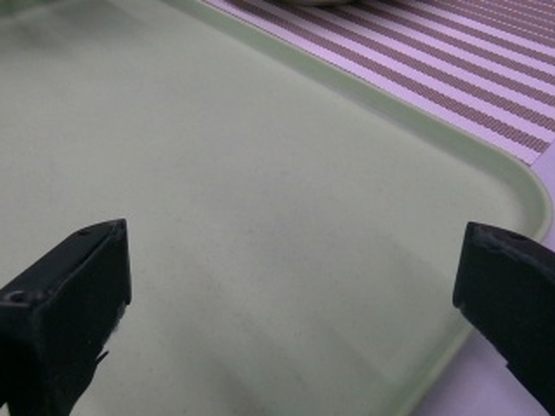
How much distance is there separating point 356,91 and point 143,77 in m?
0.132

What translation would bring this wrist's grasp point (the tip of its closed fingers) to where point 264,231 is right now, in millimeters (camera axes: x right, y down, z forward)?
(-8, 4, 49)

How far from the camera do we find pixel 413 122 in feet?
0.654

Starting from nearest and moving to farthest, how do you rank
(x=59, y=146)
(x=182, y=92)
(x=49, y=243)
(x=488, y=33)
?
(x=49, y=243)
(x=59, y=146)
(x=182, y=92)
(x=488, y=33)

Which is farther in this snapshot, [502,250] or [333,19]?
[333,19]

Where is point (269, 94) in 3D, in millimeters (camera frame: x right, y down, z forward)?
(-5, -67, 222)

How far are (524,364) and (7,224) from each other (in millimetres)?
190

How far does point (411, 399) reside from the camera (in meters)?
0.116

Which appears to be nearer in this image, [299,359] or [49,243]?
[299,359]

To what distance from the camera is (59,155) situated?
0.188 metres

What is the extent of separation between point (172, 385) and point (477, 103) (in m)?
0.219

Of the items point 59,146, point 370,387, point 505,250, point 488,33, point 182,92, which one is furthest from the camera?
point 488,33

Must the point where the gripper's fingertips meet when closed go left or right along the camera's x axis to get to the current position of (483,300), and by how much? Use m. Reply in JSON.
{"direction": "right", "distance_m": 0.043}

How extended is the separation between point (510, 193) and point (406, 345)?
9.2 cm

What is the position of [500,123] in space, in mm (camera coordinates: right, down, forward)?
(122, -46, 214)

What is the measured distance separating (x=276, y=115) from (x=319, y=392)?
0.143m

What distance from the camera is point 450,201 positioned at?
17.3 cm

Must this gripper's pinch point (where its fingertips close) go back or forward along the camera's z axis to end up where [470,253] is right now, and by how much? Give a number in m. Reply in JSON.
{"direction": "back", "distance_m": 0.023}

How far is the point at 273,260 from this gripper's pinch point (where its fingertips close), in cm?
4.2

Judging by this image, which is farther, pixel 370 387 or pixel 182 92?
pixel 182 92

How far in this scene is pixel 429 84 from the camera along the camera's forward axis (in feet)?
0.780

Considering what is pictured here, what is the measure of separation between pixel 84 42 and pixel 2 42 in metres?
0.062

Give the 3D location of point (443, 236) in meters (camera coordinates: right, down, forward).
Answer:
(0.069, 0.012, 0.161)

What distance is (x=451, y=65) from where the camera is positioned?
252 millimetres

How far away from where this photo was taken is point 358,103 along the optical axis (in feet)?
0.708

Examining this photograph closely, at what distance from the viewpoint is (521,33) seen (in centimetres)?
28.1

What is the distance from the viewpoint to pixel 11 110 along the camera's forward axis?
0.696 feet
